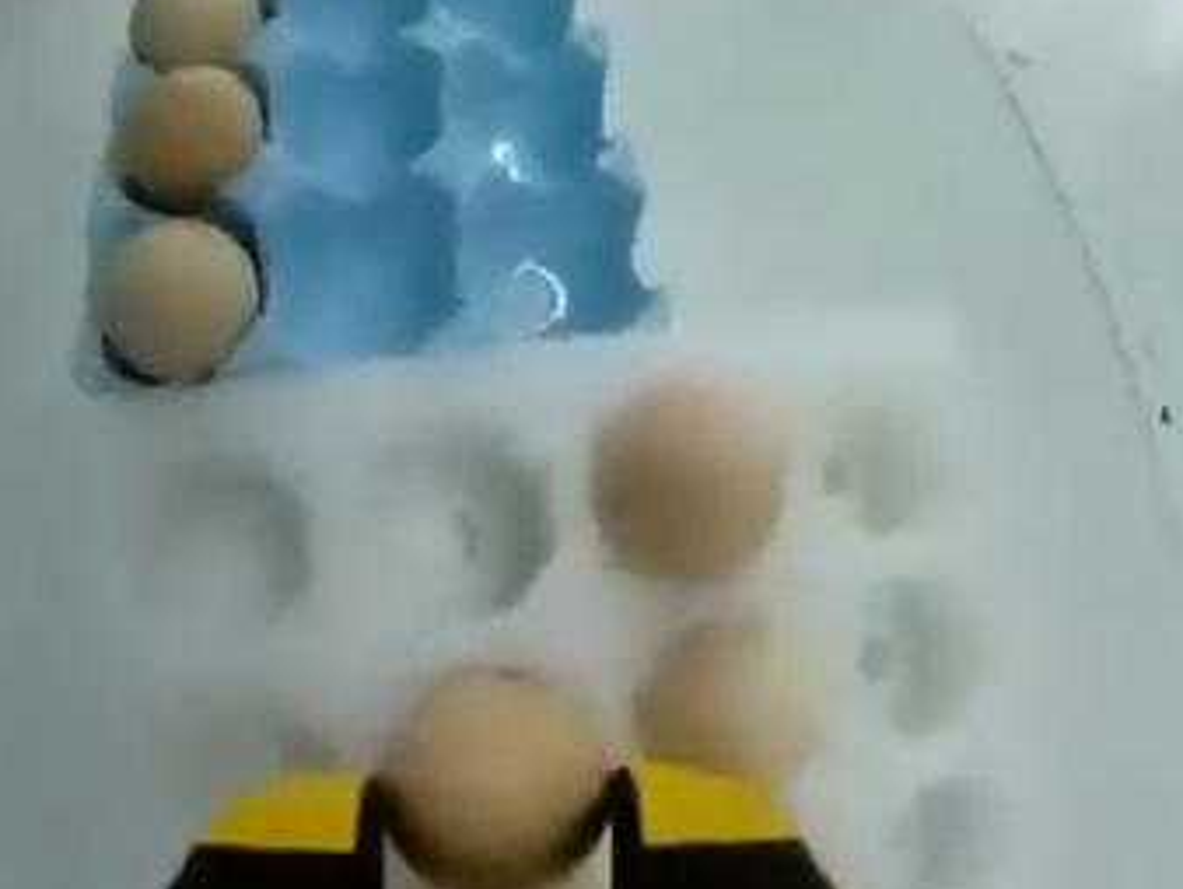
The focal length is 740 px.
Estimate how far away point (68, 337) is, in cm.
18.9
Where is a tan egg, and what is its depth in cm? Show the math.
Position in the image: (687, 467)
Edges: (591, 466), (782, 492)
Size in pixels = sqrt((782 - 591)^2 + (492 - 466)^2) = 193 px
Real size ≈ 4.0 cm
Depth = focal length * real size / size in pixels = 740 * 4.0 / 193 = 15.3 cm
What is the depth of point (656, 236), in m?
0.213
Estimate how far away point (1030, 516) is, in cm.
19.6
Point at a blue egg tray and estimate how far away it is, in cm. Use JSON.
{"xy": [439, 197], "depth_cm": 17.4}
